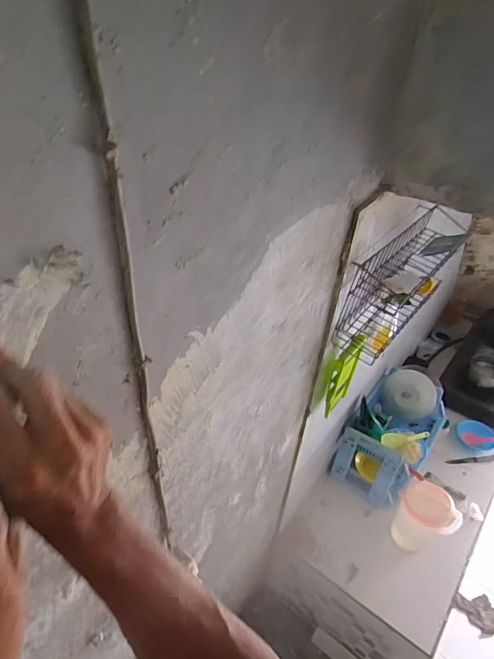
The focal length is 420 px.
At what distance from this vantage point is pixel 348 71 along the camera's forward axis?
1.786 feet

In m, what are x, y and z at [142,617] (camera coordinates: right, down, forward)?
(-0.082, 0.225, 0.310)

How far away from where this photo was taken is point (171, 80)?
34.4 centimetres

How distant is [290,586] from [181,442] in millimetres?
1401

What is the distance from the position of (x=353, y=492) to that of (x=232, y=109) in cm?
155.8

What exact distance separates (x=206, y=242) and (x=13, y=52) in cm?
24.0

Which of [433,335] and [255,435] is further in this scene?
[433,335]

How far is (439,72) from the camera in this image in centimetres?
68.7

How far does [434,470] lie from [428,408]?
1.145ft

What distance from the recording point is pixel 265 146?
475mm

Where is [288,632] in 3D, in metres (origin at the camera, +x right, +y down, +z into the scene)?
(0.174, 1.276, 1.700)

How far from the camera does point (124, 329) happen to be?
41.0 centimetres

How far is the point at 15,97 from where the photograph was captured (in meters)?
0.254

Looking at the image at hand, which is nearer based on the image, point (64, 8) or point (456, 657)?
point (64, 8)

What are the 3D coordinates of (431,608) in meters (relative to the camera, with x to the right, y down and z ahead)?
(0.655, 0.995, 1.472)

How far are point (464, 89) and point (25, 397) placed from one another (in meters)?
0.750

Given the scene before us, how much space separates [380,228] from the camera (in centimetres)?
88.1

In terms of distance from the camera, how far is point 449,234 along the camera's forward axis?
1072mm

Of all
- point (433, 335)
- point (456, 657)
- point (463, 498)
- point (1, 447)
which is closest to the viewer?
point (1, 447)

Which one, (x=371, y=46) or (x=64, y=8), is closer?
(x=64, y=8)

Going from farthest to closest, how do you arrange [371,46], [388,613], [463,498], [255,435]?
[463,498] > [388,613] > [255,435] > [371,46]

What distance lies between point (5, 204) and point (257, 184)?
293 mm

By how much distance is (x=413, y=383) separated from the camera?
1.780 metres
